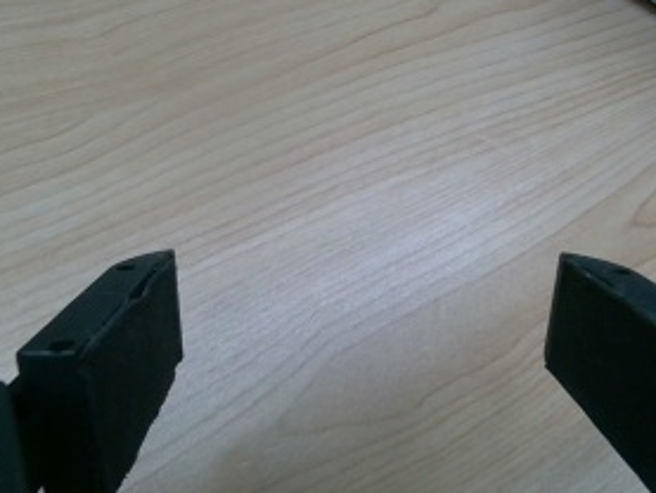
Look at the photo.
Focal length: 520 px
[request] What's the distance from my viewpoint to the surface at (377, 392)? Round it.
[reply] 0.13 meters.
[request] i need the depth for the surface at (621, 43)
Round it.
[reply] 0.22 meters.
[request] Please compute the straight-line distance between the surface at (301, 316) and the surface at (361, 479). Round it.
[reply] 0.04 meters.
